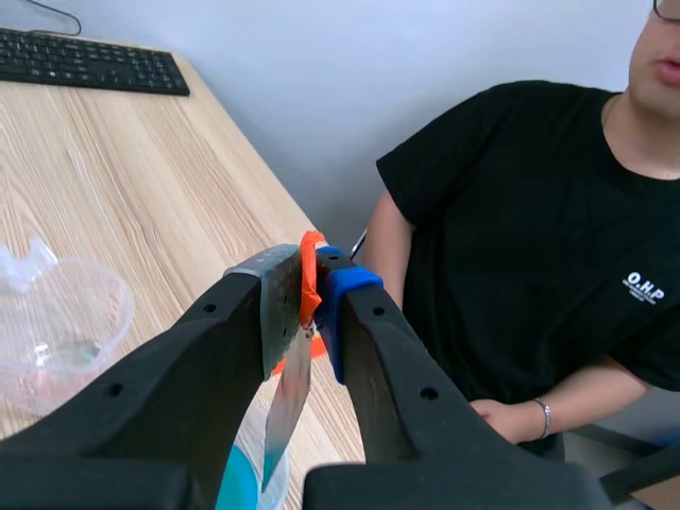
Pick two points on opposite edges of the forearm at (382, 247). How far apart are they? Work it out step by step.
Physical size ≈ 8.0 cm
Endpoints: (364, 245), (409, 252)
Size in the image = √((409 - 364)² + (252 - 245)²) = 46 px
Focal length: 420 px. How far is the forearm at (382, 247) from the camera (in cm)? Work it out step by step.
Depth = focal length × physical size / size in the image = 420 × 8.0 / 46 = 73.0 cm
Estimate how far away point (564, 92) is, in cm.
58.5
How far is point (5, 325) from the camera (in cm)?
33.7
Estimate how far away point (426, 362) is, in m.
0.07
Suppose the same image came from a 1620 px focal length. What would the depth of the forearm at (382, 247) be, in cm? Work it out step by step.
Depth = focal length × physical size / size in the image = 1620 × 8.0 / 46 = 281.7 cm
